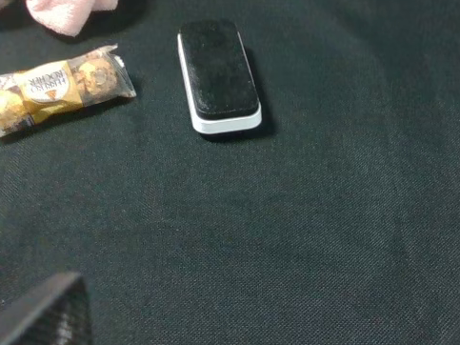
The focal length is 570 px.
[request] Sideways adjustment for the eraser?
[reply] left: 2.6 inches
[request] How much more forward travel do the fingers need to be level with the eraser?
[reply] approx. 15.5 inches
